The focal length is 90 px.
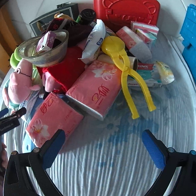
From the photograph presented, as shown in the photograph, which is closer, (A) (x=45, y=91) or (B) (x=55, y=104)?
(B) (x=55, y=104)

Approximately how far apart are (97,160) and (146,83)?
0.215 meters

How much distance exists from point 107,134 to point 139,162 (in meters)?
0.097

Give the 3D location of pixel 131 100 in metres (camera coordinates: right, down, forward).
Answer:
(0.062, 0.003, 0.165)

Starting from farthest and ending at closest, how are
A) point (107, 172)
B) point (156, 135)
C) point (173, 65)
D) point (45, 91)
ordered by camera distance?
point (173, 65)
point (45, 91)
point (156, 135)
point (107, 172)

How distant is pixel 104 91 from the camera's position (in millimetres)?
166

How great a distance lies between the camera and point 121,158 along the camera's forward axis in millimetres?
156

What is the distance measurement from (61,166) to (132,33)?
39.1 cm

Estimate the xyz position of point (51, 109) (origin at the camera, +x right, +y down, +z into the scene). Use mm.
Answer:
(-89, 20, 160)

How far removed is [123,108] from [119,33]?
0.790 ft

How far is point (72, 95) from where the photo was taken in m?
0.171

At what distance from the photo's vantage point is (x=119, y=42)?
0.173 meters

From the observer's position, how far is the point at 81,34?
0.180 m

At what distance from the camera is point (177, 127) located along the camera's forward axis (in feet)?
0.537

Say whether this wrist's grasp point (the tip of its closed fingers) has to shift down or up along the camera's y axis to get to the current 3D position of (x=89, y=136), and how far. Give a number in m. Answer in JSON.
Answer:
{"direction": "down", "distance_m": 0.039}

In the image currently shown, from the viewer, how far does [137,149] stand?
15.9 cm

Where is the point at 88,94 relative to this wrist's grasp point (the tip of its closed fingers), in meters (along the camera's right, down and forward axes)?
(-0.026, -0.049, 0.040)

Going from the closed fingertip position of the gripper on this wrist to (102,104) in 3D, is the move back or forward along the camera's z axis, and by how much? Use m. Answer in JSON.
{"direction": "forward", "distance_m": 0.031}

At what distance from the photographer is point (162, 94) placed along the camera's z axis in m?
0.209

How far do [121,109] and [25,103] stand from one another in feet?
0.853

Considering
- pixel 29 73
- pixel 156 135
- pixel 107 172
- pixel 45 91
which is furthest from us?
pixel 45 91

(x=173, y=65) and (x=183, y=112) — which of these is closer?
(x=183, y=112)

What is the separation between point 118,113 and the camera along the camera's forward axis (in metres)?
0.201

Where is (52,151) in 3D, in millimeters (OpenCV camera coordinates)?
(-46, 51, 72)

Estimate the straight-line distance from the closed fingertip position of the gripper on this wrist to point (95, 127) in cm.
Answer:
6.9

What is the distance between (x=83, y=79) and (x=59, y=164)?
196 mm

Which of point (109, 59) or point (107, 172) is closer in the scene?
point (107, 172)
